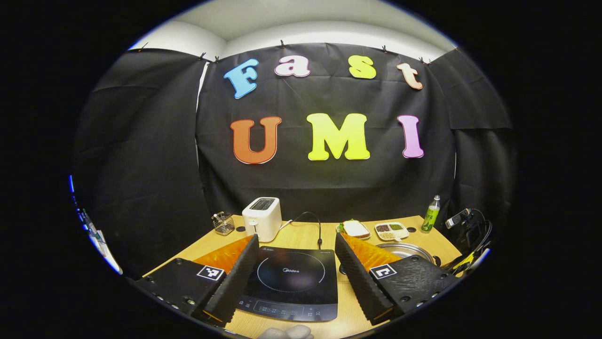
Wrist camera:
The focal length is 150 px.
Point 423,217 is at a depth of 677 millimeters.
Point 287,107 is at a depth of 748 millimeters.
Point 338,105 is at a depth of 726 millimeters.
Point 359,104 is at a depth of 715 millimeters.
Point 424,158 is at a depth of 682 millimeters.
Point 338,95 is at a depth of 718 millimeters.
